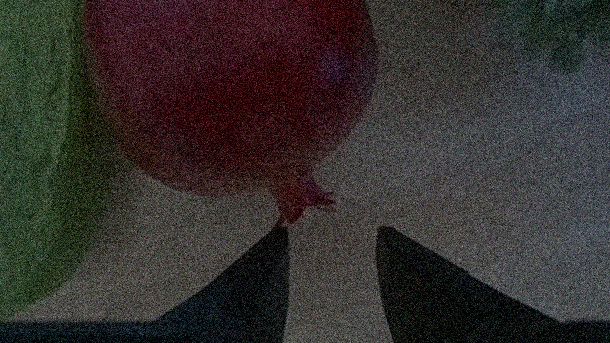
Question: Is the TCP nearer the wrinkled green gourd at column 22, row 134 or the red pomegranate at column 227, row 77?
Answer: the red pomegranate

